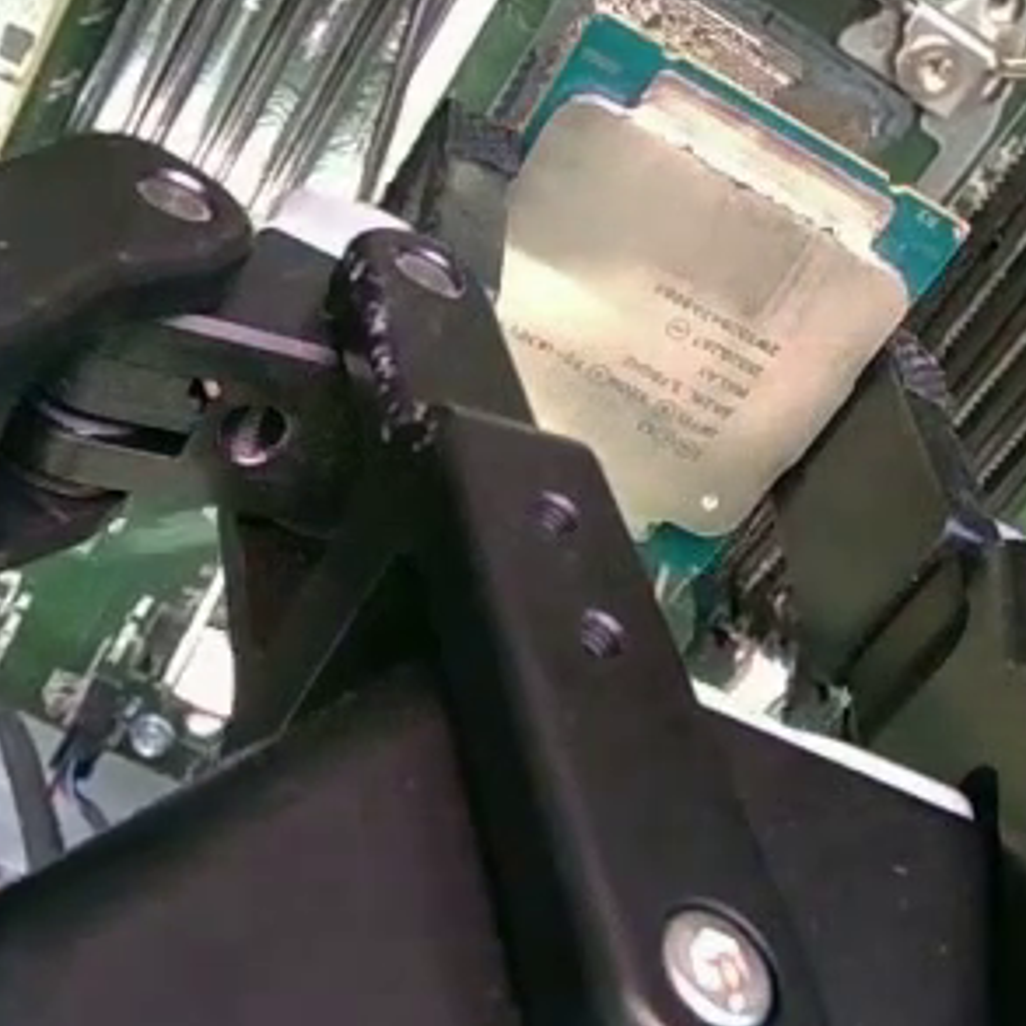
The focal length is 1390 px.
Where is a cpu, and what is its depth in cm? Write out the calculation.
Location: (705, 292)
Edges: (508, 188), (841, 401)
Apparent span = √((841 − 508)² + (401 − 188)²) = 395 px
Actual span ≈ 4.3 cm
Distance = focal length × actual span ÷ apparent span = 1390 × 4.3 ÷ 395 = 15.1 cm
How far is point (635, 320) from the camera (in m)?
0.147
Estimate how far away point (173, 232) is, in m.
0.102
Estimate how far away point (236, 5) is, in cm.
19.3
